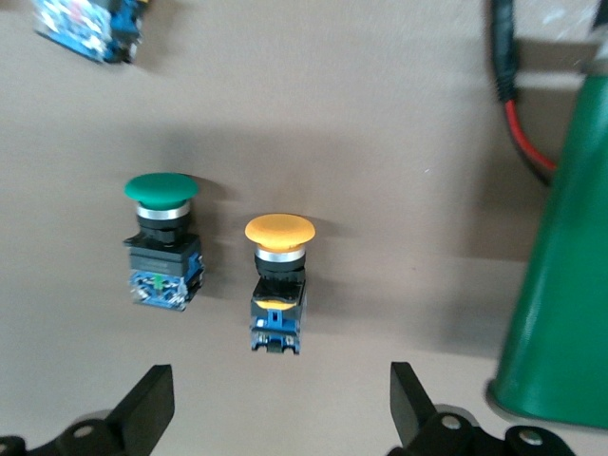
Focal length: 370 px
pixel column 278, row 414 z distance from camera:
282 mm
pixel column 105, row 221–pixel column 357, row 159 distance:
167 mm
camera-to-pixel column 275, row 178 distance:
216 mm
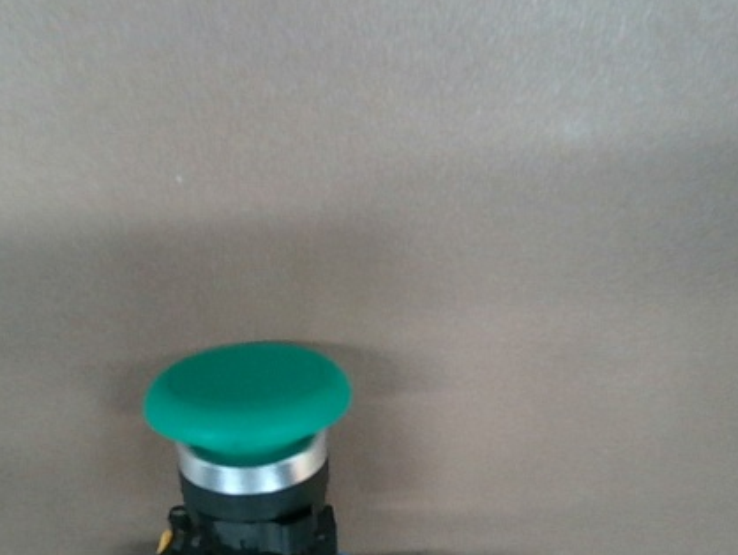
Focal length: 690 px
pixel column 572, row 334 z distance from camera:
149 mm
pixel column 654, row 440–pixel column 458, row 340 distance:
51 mm
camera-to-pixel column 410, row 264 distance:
144 mm
